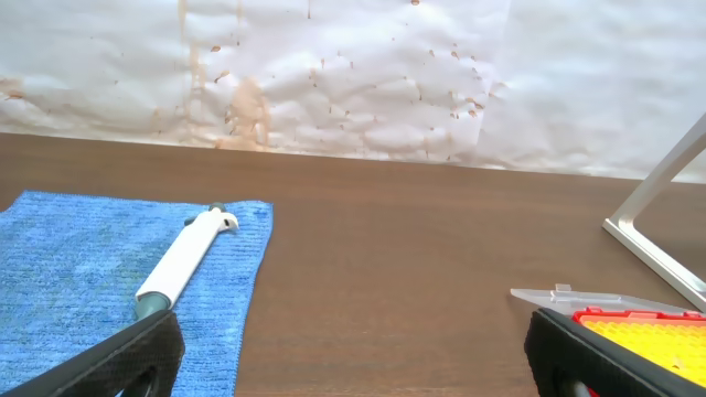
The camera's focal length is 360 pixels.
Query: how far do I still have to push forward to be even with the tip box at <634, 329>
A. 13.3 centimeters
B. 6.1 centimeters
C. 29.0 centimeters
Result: A. 13.3 centimeters
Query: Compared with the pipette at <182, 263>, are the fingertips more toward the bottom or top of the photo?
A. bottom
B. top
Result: A. bottom
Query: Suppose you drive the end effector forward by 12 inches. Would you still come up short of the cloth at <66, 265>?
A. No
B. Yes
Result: A. No
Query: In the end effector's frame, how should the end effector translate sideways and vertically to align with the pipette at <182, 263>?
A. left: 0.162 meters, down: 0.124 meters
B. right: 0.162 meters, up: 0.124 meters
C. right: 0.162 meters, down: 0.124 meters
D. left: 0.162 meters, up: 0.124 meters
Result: A. left: 0.162 meters, down: 0.124 meters
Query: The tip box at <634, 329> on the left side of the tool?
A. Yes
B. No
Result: B. No
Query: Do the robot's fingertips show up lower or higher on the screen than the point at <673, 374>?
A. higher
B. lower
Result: A. higher
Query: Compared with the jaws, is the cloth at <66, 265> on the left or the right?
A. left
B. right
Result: A. left
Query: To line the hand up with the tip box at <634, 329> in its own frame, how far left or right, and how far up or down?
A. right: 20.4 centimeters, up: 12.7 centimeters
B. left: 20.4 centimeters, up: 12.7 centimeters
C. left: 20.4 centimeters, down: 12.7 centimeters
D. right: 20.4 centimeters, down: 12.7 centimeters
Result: D. right: 20.4 centimeters, down: 12.7 centimeters
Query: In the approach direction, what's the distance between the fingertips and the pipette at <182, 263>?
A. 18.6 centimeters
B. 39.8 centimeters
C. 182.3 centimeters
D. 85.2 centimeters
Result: A. 18.6 centimeters
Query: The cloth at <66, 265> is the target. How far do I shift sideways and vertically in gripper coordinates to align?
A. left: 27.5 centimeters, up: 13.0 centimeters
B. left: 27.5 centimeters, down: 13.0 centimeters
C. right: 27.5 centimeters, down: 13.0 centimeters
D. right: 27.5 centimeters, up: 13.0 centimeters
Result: B. left: 27.5 centimeters, down: 13.0 centimeters
